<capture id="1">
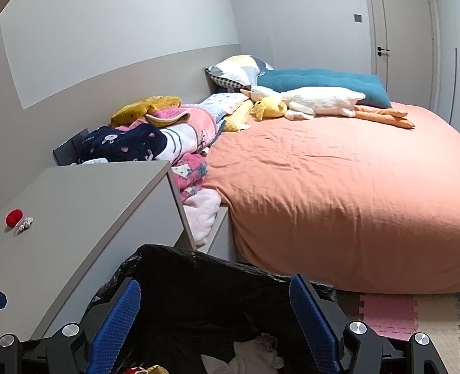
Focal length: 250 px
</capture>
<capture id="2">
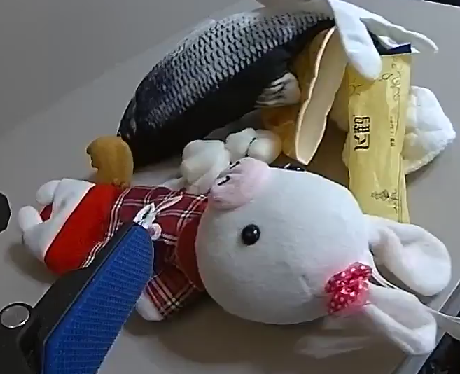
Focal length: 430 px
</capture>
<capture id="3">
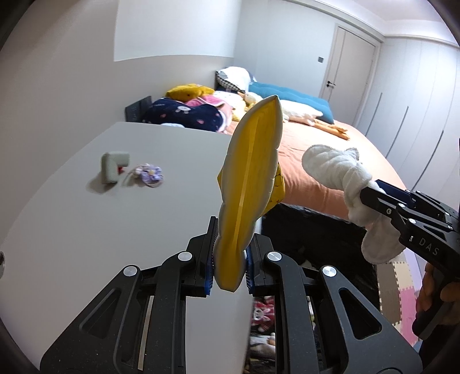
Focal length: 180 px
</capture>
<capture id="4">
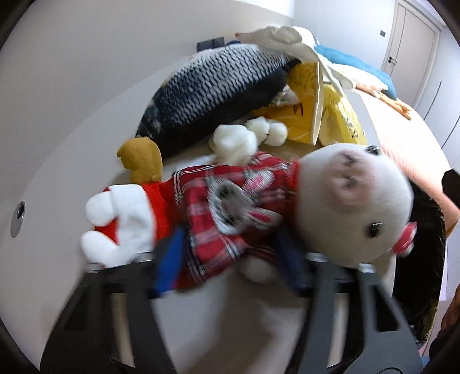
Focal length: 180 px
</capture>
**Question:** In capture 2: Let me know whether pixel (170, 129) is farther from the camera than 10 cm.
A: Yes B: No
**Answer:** A

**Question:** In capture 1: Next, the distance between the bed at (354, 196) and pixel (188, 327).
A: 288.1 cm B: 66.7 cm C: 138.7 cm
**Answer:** B

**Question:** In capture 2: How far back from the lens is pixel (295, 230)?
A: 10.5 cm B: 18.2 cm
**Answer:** B

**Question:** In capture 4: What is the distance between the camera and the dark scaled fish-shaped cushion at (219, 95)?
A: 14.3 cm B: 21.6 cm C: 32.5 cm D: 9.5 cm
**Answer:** A

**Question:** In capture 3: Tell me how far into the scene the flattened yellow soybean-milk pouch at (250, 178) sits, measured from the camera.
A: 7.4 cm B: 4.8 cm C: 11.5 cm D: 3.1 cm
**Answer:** A

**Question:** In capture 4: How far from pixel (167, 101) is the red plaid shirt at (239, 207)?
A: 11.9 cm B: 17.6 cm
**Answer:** A

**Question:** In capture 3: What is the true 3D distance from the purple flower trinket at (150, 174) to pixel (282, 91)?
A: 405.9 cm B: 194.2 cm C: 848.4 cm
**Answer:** B

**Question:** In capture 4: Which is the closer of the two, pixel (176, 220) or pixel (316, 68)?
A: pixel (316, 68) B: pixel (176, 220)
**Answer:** B

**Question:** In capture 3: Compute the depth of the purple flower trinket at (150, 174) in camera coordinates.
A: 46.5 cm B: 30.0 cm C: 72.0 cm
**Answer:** B

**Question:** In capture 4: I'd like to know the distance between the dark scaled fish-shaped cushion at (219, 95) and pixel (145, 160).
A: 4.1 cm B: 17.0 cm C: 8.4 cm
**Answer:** C

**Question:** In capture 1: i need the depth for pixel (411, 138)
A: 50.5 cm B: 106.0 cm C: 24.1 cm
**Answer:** B

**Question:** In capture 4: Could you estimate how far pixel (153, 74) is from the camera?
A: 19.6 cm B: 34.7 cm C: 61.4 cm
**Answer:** B

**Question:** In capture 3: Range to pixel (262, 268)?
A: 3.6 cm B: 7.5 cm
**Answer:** B

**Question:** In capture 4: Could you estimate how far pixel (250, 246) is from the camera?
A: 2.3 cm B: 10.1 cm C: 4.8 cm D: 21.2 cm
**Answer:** B

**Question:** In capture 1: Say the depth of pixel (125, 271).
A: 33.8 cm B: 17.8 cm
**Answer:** A

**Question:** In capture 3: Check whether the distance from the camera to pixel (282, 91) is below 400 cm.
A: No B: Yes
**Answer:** B

